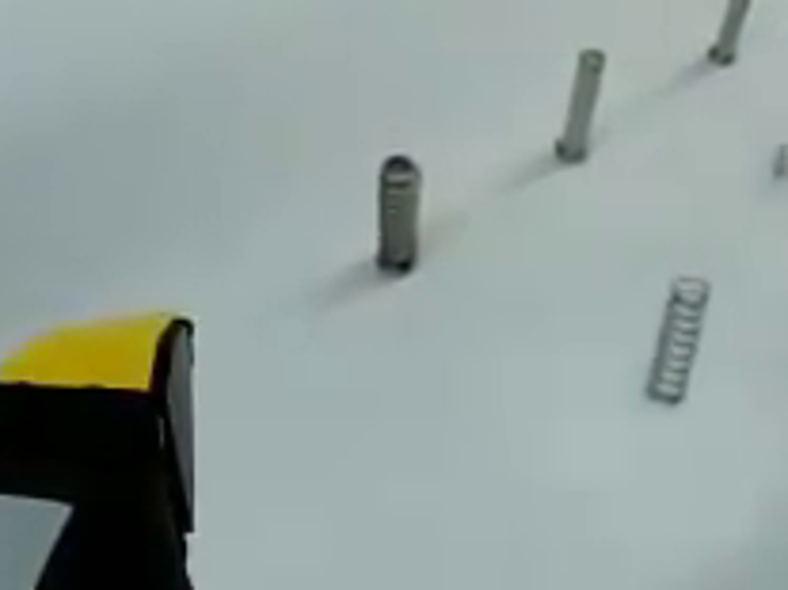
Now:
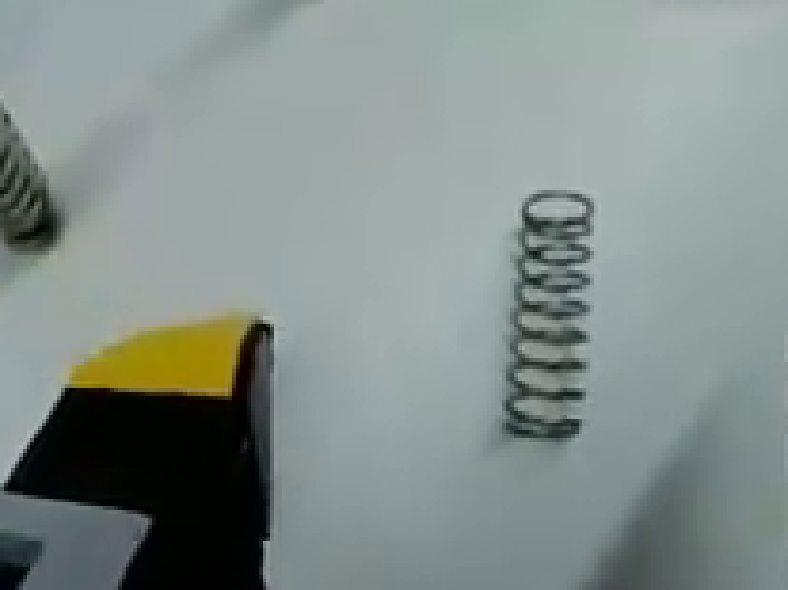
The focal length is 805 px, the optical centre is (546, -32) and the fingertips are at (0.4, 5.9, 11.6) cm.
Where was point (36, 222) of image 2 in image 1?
[403, 259]
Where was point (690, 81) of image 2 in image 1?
[782, 243]
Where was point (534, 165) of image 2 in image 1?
[682, 273]
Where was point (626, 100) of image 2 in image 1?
[739, 246]
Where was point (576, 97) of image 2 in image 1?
[711, 240]
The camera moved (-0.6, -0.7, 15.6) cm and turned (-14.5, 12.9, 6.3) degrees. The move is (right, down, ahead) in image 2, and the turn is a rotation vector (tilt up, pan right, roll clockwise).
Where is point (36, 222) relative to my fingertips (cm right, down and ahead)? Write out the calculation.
In image 1: (403, 259)
Lens distortion: too large to triangulate
Estimated depth ≈ 13.8 cm
Right of the camera ≈ -10.7 cm
Down from the camera ≈ 5.3 cm
Offset = (right, down, depth) - fingertips = (-10.7, 5.3, 13.8) - (0.4, 5.9, 11.6) = (-11.1, -0.6, 2.2) cm
Would the fingertips close on that exact spot? no
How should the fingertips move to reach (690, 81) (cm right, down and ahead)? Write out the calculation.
In image 1: (782, 243)
Lens distortion: too large to triangulate
Estimated depth ≈ 20.8 cm
Right of the camera = (x - centre x) * depth / focal length = (690 - 546) * 20.8 / 805 = 3.7 cm
Down from the camera = (y - centre y) * depth / focal length = (81 - (-32)) * 20.8 / 805 = 2.9 cm
Offset = (right, down, depth) - fingertips = (3.7, 2.9, 20.8) - (0.4, 5.9, 11.6) = (3.3, -3.0, 9.2) cm
Would the fingertips close on that exact spot? no
